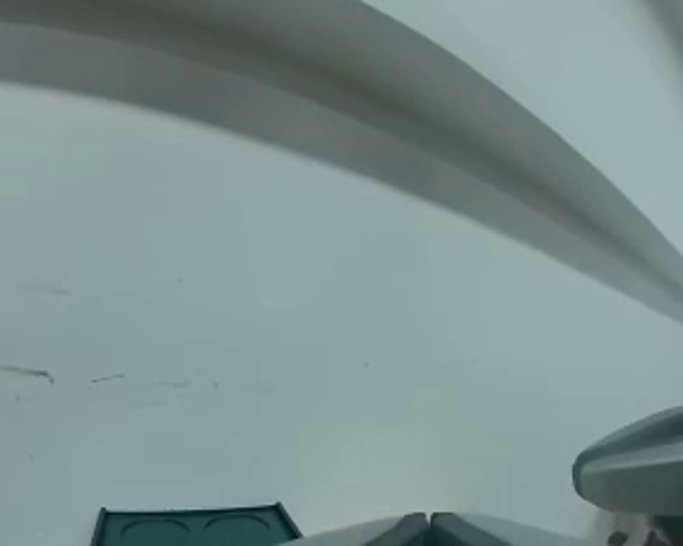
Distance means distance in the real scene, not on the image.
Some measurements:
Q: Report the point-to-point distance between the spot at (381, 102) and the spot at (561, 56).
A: approx. 420mm
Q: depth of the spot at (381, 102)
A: approx. 620mm
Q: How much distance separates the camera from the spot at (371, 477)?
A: approx. 534mm
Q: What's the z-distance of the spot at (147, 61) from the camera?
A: approx. 467mm
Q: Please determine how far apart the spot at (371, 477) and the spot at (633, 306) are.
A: approx. 1090mm
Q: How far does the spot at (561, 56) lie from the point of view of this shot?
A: approx. 649mm
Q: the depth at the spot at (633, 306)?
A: approx. 997mm
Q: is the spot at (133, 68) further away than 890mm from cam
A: no
